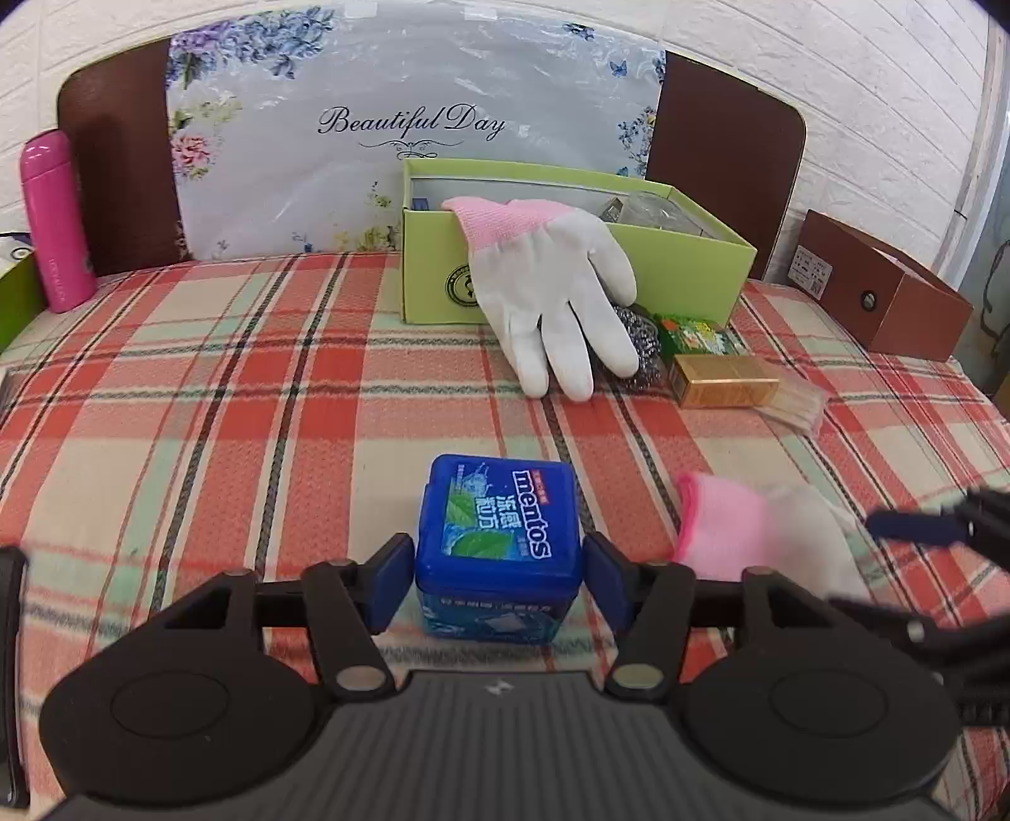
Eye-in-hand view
To get to the blue packet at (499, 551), must the green box at (685, 275) move right or left in the picture? -> left
Given the brown box at (706, 380), is the blue packet left or right of it in the image? -> left
To bring the blue packet over to the brown box at (706, 380), does the robot need to move it down or up in the image? -> up
Moving the blue packet toward the green box at (685, 275): up or down, as seen in the picture? -> up
Along the camera's depth axis, is the blue packet closer or farther than the brown box at (706, 380)? -> closer
If the fingers spread to 2.8 cm, is the blue packet too wide for them? -> Yes.
Seen from the camera, does the green box at (685, 275) have to move closer or farther to get over to the blue packet? -> closer
